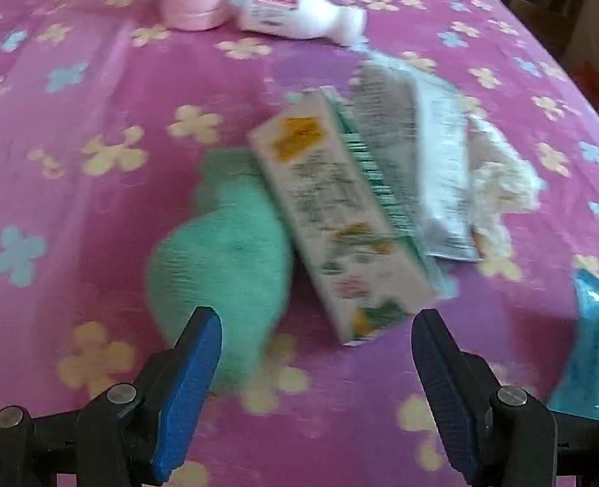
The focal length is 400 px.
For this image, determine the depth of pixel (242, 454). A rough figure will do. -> 16 cm from the camera.
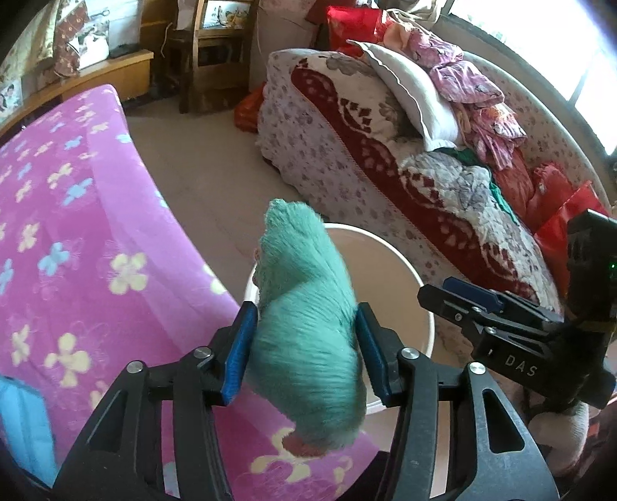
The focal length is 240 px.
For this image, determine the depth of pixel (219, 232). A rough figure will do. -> 73 cm from the camera.
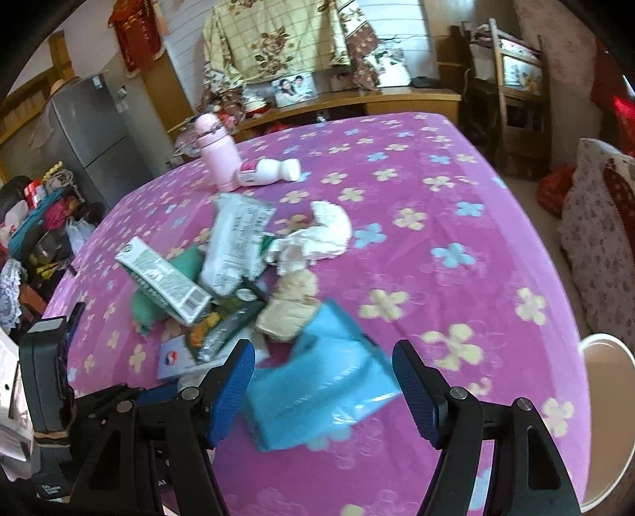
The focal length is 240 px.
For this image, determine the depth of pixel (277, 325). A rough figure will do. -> 18 cm from the camera.
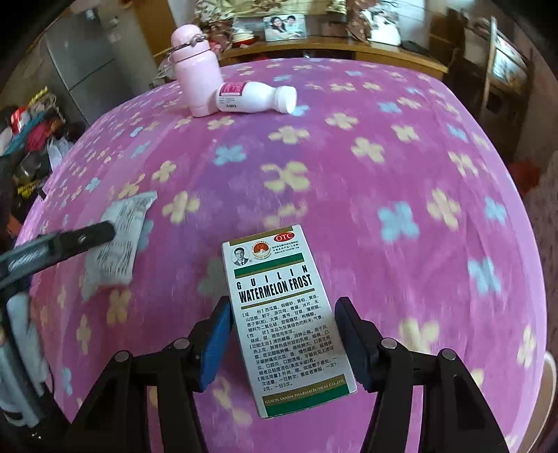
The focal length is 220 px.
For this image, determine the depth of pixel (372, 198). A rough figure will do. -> 17 cm from the camera.
